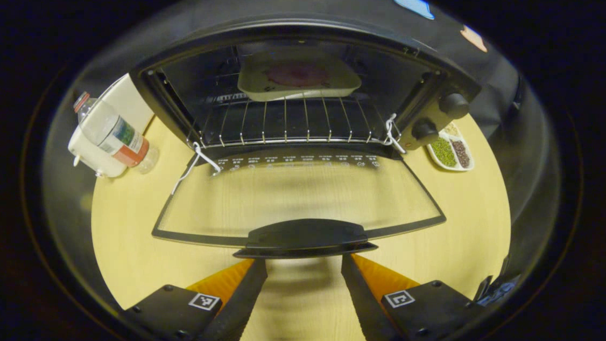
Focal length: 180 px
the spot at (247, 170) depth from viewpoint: 232 millimetres
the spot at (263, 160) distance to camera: 239 millimetres
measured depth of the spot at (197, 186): 216 millimetres
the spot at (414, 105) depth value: 159 millimetres
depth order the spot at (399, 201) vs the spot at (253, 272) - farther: the spot at (399, 201)
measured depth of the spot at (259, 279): 114 millimetres
